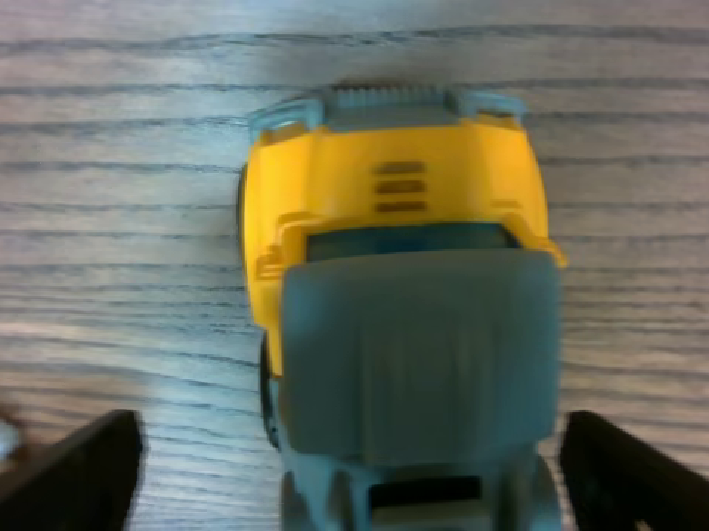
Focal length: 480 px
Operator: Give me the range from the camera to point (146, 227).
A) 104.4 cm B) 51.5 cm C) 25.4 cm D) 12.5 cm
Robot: D) 12.5 cm
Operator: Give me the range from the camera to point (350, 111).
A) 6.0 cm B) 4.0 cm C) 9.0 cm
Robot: C) 9.0 cm
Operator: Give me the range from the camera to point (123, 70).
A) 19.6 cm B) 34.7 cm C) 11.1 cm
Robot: C) 11.1 cm
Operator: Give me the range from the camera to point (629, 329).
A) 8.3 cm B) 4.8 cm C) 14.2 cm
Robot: C) 14.2 cm
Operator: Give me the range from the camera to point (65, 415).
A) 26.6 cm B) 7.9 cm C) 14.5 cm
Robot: C) 14.5 cm
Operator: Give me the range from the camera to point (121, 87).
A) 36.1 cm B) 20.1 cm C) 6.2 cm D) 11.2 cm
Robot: D) 11.2 cm
